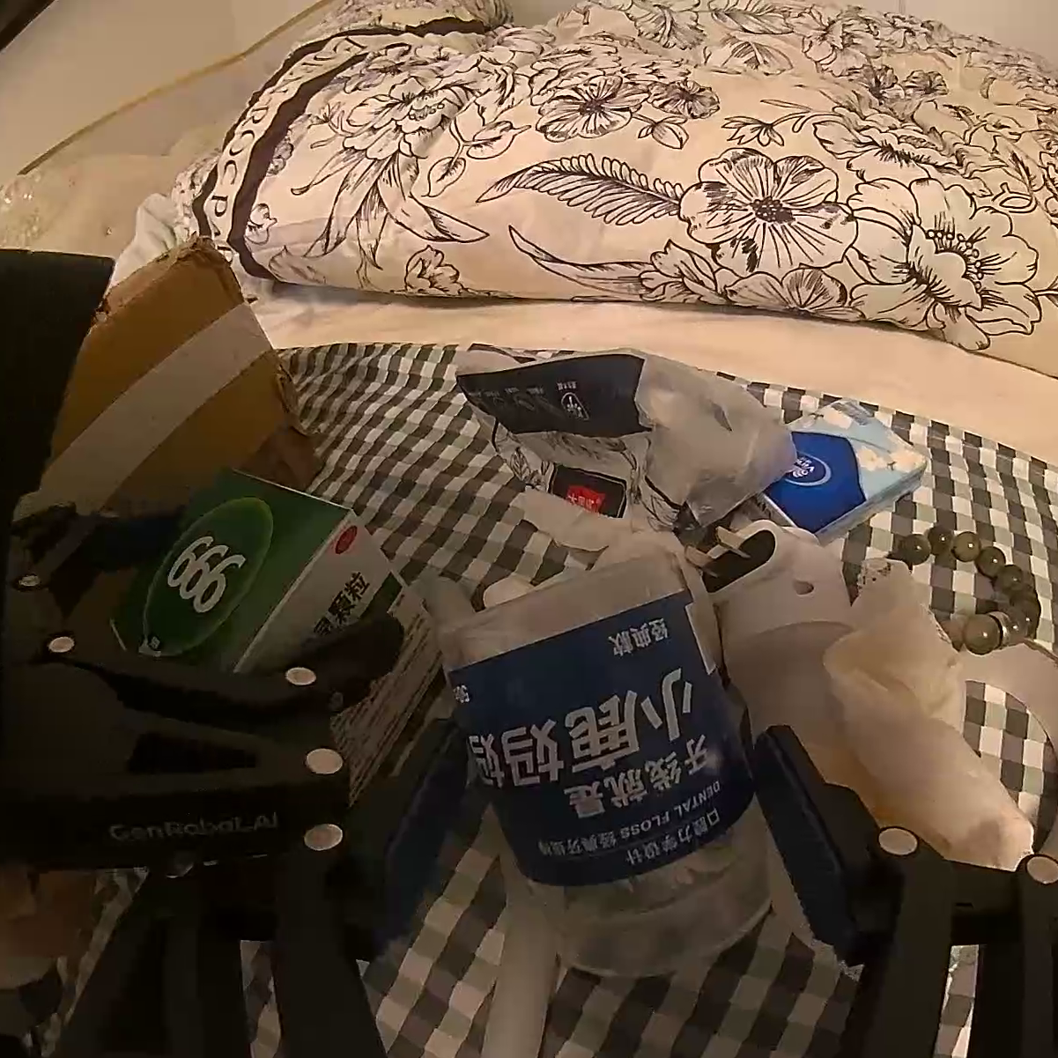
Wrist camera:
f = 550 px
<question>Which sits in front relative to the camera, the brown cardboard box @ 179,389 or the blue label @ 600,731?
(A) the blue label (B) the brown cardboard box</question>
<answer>A</answer>
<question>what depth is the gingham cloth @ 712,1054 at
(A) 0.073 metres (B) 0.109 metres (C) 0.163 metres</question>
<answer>B</answer>
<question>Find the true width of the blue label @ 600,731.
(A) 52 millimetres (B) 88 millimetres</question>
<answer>A</answer>
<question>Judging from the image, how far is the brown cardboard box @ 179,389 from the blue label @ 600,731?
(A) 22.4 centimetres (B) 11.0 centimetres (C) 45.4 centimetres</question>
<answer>A</answer>
